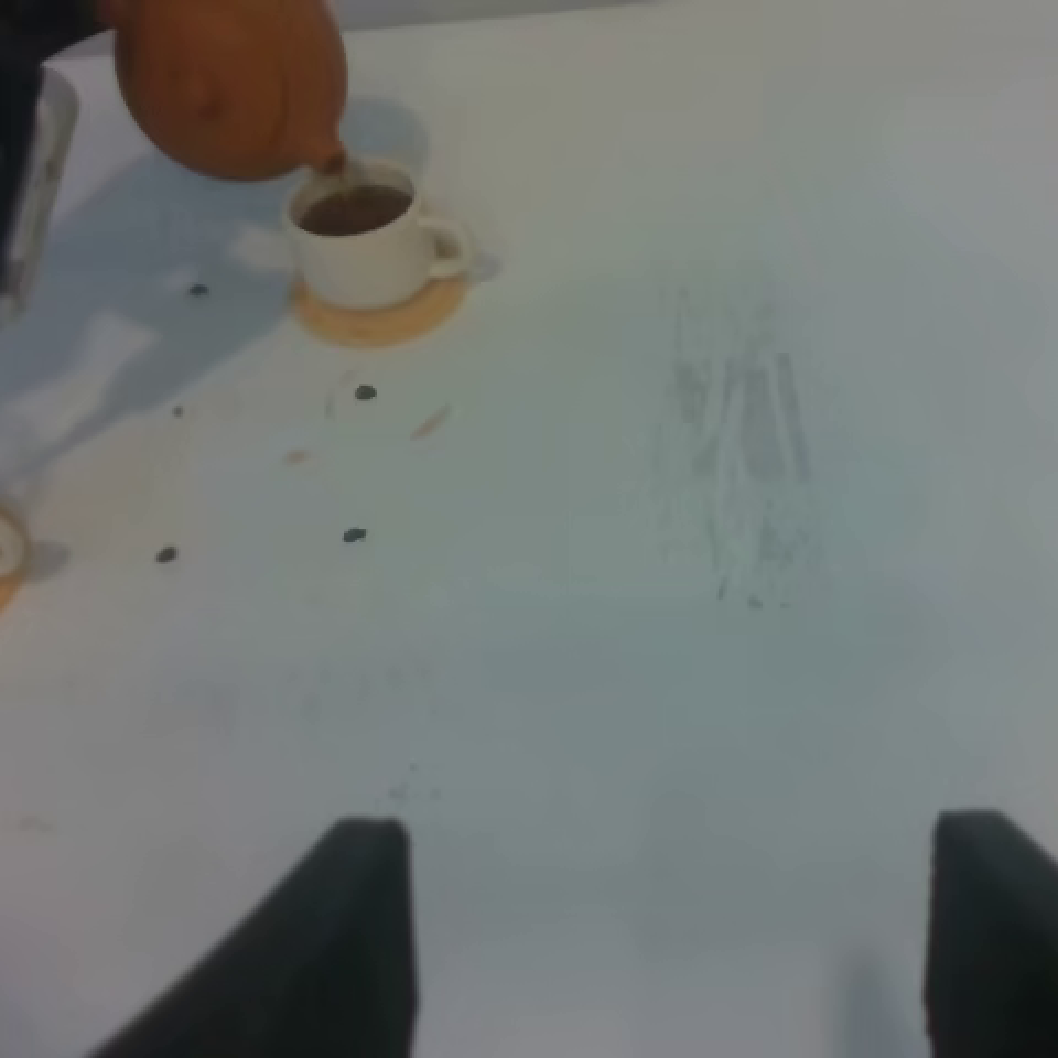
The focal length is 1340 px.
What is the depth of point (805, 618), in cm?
43.7
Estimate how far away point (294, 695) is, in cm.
43.2
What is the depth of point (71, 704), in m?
0.436
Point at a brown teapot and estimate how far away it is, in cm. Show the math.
Location: (232, 82)
Edge pixels: (122, 90), (344, 90)
Size in pixels = 344 - 122 = 222 px
Actual size: about 7.4 cm
Depth = focal length * actual size / size in pixels = 1340 * 7.4 / 222 = 44.7 cm
